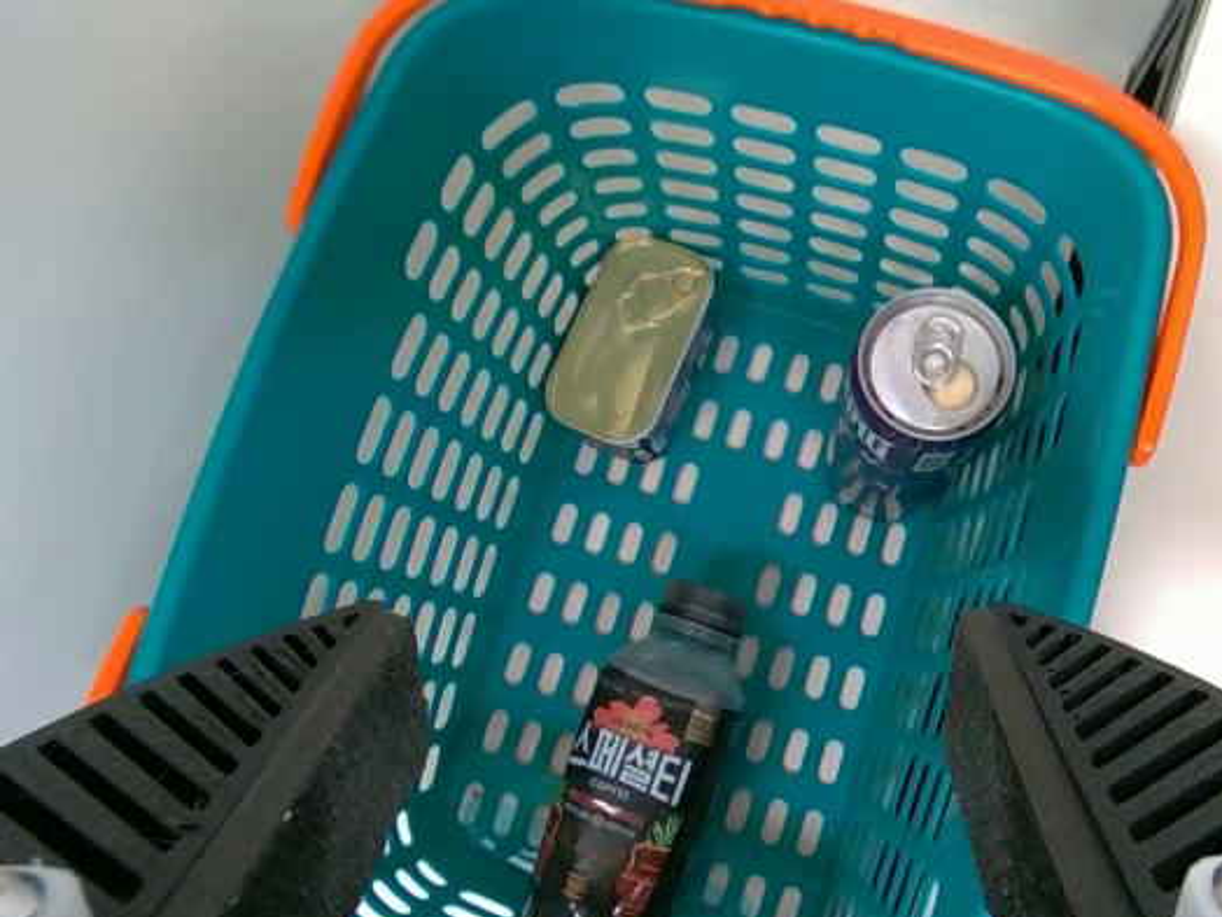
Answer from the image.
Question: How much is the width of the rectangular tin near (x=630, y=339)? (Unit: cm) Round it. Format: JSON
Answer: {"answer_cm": 6}

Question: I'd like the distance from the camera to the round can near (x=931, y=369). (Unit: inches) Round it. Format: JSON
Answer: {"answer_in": 12}

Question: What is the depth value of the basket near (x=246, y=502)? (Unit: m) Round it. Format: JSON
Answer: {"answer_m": 0.28}

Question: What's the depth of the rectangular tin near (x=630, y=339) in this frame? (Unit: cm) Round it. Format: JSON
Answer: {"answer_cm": 43}

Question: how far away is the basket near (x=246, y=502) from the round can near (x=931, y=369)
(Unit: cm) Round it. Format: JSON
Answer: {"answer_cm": 23}

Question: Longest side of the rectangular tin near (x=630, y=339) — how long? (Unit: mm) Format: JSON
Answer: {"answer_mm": 104}

